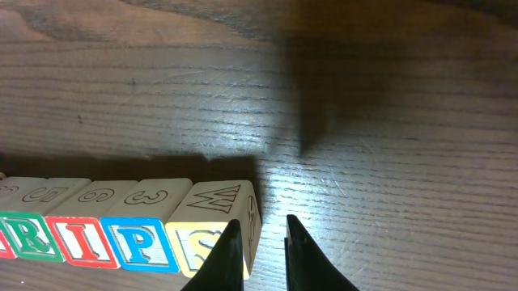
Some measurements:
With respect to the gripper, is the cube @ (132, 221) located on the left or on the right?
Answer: Left.
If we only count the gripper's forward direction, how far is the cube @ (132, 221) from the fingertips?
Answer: 1.1 centimeters.
